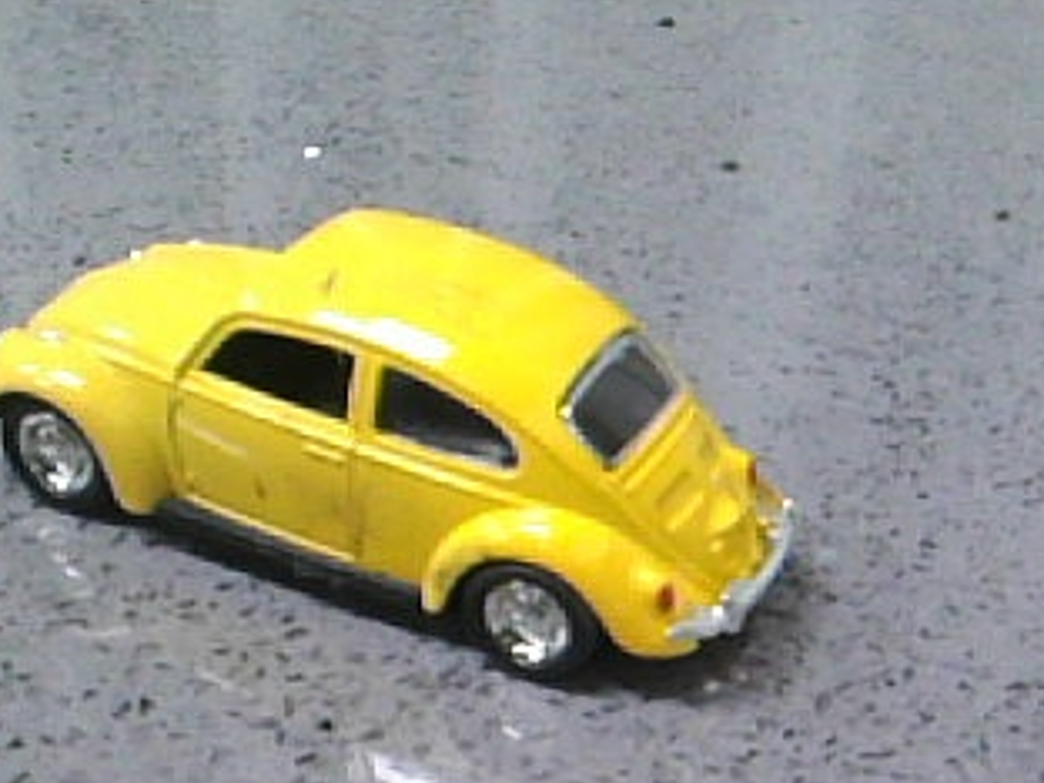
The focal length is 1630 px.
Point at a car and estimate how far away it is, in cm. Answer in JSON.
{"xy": [393, 399], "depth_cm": 20.0}
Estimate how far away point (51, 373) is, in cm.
21.2
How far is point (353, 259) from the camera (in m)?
0.209
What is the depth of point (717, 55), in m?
0.410
